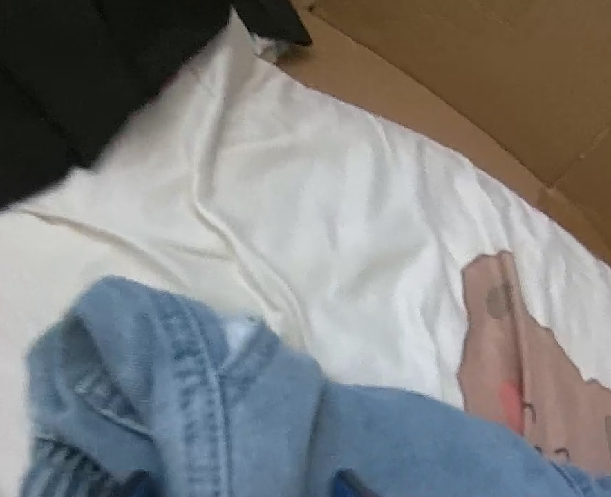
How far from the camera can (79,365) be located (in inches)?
5.97

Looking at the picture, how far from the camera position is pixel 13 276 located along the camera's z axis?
0.206 meters

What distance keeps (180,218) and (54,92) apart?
0.093m

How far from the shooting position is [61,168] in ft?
0.775

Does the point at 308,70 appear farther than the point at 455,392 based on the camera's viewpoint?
Yes

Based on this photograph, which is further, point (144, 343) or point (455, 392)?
point (455, 392)

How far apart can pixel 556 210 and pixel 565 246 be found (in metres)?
0.073

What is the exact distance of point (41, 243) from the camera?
219mm

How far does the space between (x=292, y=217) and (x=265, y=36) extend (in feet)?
0.585

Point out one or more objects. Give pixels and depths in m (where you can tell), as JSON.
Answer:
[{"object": "light blue denim garment", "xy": [207, 372]}, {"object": "cream printed bed sheet", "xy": [317, 186], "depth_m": 0.309}]

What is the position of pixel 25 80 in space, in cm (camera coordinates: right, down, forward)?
(-13.3, -9.0, 22.1)

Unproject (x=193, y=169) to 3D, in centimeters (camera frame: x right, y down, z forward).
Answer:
(-5.9, -4.4, 27.3)

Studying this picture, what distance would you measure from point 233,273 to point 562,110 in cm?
40.2

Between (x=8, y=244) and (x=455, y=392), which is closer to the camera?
(x=8, y=244)

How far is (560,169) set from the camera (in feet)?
1.617

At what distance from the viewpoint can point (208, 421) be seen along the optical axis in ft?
0.434

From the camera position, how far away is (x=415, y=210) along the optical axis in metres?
0.333

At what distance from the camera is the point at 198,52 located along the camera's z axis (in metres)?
0.291
